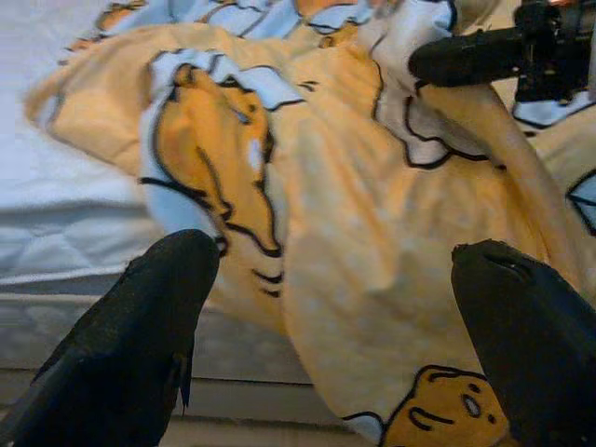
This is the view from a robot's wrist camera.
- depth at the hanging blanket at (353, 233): 28.1 cm
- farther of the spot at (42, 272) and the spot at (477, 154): the spot at (42, 272)
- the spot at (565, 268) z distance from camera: 27.9 cm
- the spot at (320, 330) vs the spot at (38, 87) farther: the spot at (38, 87)
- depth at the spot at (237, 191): 28.5 cm
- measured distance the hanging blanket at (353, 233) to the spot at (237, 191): 9.2 cm
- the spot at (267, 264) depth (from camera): 28.6 cm
